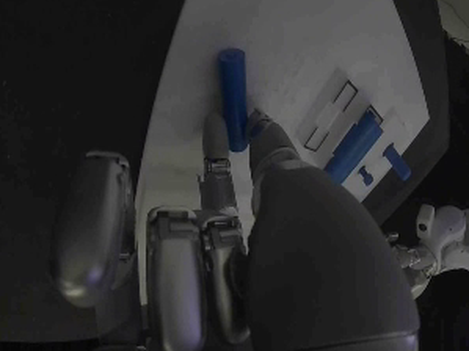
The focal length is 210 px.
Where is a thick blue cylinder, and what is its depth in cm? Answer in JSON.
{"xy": [231, 63], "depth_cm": 10.0}
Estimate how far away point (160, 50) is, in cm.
9.4
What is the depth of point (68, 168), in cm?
10.7
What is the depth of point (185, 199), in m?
0.165
